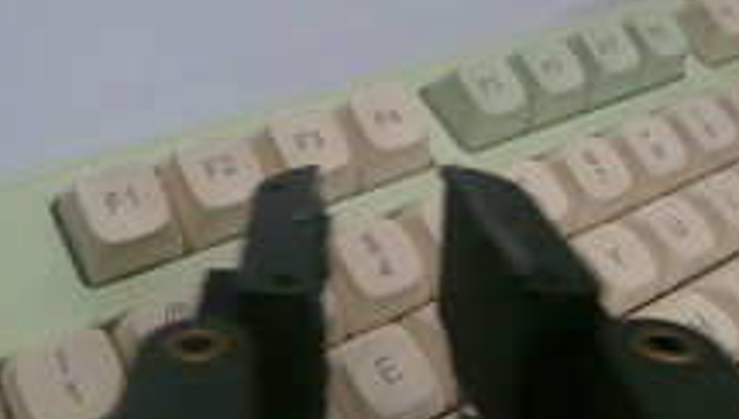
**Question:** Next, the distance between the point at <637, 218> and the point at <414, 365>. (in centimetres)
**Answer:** 6.4

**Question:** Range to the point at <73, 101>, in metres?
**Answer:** 0.190

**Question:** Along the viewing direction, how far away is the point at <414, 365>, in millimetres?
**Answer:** 126

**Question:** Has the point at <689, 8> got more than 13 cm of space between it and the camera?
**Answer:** yes

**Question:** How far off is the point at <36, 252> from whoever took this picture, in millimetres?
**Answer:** 125

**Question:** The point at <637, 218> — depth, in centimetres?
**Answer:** 16.1

